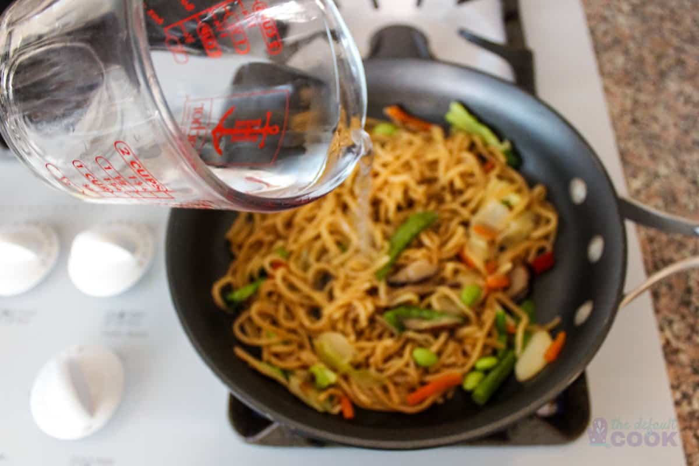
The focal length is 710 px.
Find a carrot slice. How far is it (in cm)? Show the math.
Pixel: (434, 388)
Edges: (406, 401), (461, 375)
Size in the image = sqrt((461 - 406)**2 + (401 - 375)**2) = 61 px
Physical size ~ 3.9 cm
Depth = focal length * physical size / size in the image = 710 * 3.9 / 61 = 45.4 cm
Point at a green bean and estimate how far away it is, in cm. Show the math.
Pixel: (417, 315)
Edges: (381, 316), (462, 318)
Size in the image = sqrt((462 - 381)**2 + (318 - 316)**2) = 81 px
Physical size ~ 5.6 cm
Depth = focal length * physical size / size in the image = 710 * 5.6 / 81 = 49.1 cm
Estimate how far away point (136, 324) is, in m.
0.468
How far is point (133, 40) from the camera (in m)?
0.309
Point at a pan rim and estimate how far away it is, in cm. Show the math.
Pixel: (434, 440)
Edges: (246, 405), (616, 205)
Size in the image = sqrt((616 - 246)**2 + (405 - 205)**2) = 421 px
Physical size ~ 23.8 cm
Depth = focal length * physical size / size in the image = 710 * 23.8 / 421 = 40.1 cm
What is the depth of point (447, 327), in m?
0.492
